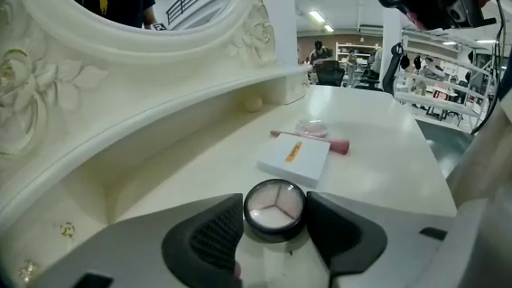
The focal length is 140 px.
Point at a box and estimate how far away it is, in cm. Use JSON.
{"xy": [296, 160], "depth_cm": 14.8}
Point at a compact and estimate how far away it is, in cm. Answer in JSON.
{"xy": [274, 207], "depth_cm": 8.7}
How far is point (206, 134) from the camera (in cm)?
23.8
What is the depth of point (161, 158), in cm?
17.7
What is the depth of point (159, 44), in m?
0.150
